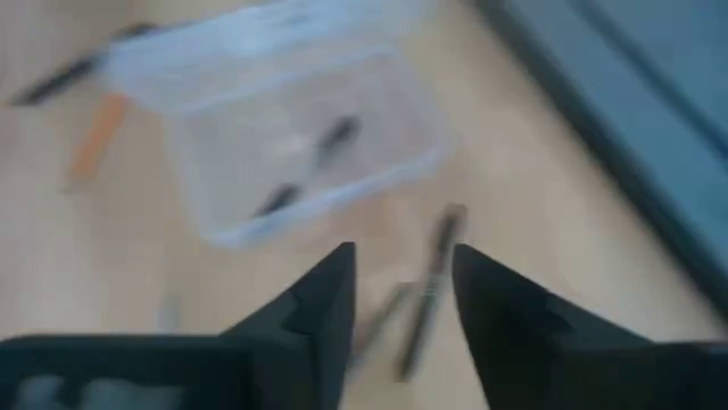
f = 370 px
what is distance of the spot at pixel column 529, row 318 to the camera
About 6.5 centimeters.
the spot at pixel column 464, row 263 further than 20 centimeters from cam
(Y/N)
N.
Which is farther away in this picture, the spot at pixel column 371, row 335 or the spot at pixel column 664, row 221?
The spot at pixel column 664, row 221.
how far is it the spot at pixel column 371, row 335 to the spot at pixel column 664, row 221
About 29.1 centimeters.
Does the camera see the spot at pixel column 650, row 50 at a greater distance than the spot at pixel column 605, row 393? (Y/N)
Y.
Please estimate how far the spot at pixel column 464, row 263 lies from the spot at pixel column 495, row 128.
About 30.2 centimeters.
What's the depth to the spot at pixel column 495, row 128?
About 36.2 centimeters.
